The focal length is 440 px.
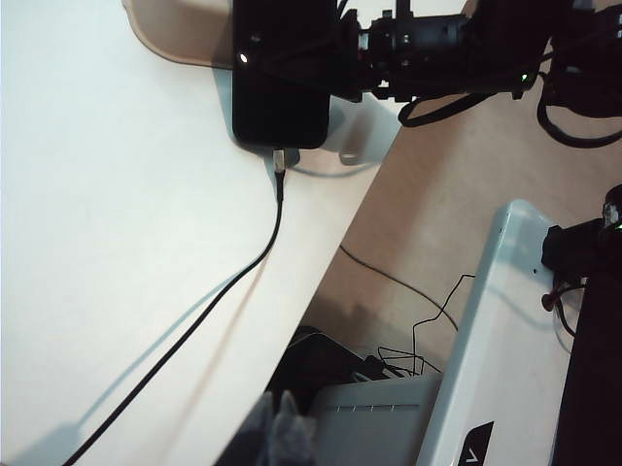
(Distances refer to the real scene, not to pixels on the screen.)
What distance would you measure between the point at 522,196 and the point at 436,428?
1495 millimetres

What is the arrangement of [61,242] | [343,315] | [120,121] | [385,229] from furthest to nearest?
[385,229], [343,315], [120,121], [61,242]

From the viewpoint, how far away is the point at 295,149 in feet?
1.353

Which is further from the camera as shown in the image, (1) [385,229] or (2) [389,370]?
(1) [385,229]

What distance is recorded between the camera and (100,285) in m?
0.309

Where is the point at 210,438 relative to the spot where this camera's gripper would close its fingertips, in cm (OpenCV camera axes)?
(-6.8, 10.7, 21.9)

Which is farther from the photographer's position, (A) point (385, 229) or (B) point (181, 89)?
(A) point (385, 229)

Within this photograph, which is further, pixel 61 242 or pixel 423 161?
pixel 423 161

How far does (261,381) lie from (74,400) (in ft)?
0.415

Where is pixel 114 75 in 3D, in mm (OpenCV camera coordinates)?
(-164, -127, 354)

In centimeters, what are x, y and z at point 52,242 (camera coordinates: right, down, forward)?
(-18.2, 0.6, 30.3)

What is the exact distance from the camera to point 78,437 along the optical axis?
28.0 centimetres

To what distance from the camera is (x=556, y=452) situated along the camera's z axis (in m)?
0.459

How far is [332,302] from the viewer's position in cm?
122.8

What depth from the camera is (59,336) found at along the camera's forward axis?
291mm

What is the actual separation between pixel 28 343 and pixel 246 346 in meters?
0.143

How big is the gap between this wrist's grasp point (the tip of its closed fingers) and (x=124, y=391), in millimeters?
247

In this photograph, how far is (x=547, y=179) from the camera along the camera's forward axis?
1.806 m

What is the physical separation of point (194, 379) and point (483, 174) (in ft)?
5.010

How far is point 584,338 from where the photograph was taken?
0.517 m

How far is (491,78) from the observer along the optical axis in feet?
1.022

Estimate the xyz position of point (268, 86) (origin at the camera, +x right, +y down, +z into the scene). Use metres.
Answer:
(-0.042, -0.124, 0.370)

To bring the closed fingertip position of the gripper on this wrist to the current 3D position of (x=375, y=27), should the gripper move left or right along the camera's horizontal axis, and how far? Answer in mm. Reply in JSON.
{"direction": "right", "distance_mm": 49}

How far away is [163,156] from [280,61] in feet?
0.393

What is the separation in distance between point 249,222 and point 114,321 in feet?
0.416

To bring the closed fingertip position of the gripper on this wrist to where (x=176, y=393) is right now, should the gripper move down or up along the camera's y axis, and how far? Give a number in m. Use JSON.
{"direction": "down", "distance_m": 0.075}

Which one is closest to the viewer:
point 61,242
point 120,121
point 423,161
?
point 61,242
